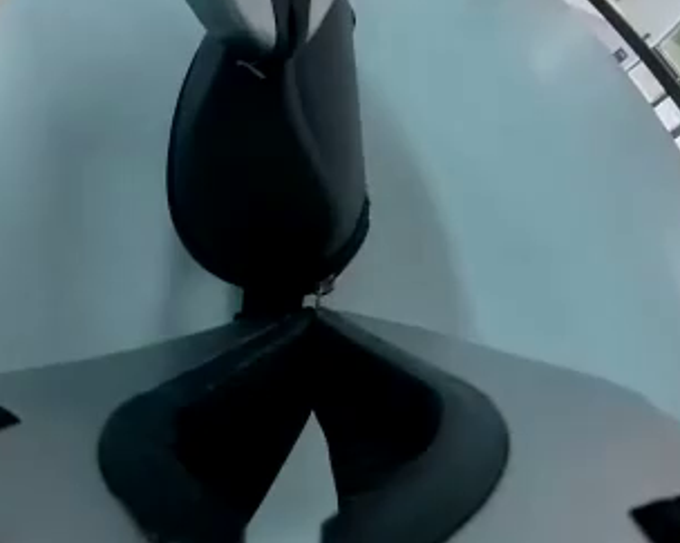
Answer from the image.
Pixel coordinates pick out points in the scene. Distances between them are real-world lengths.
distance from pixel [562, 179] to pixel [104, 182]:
29.5 cm.
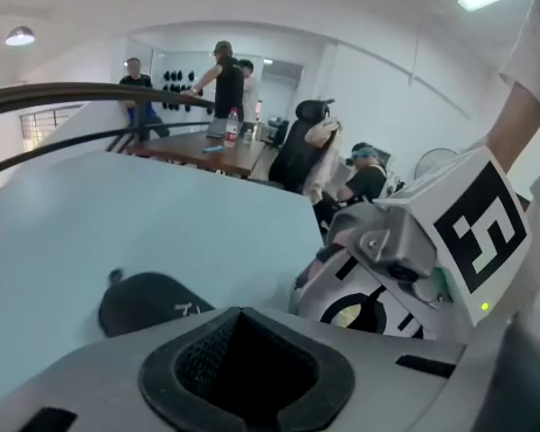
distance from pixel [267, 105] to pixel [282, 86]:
70.3 cm.
